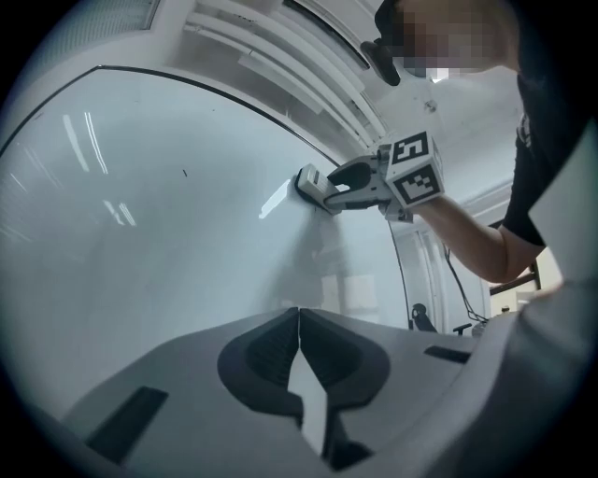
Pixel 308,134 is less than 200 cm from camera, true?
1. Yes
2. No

1

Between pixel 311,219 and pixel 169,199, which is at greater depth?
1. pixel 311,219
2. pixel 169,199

1

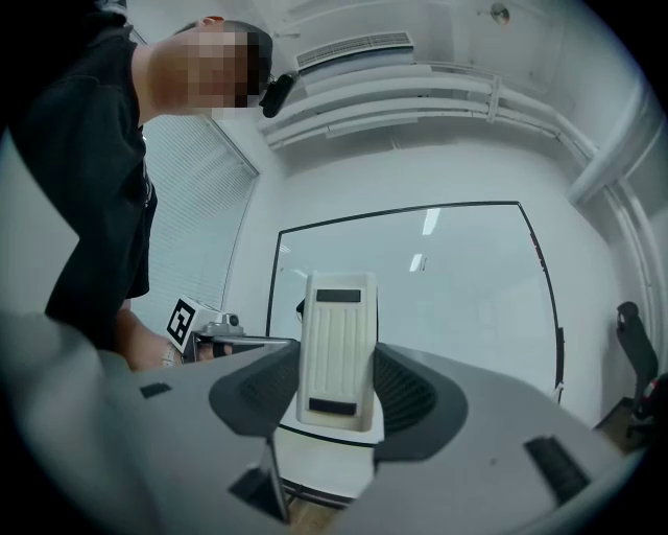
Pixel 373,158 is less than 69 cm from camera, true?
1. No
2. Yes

1

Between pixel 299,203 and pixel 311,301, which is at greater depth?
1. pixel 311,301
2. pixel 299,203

2

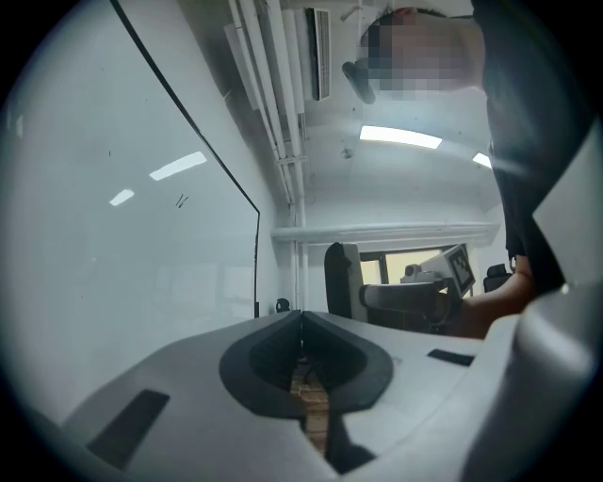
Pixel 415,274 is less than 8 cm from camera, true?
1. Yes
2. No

2

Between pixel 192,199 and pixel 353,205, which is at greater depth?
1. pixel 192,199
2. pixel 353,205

2

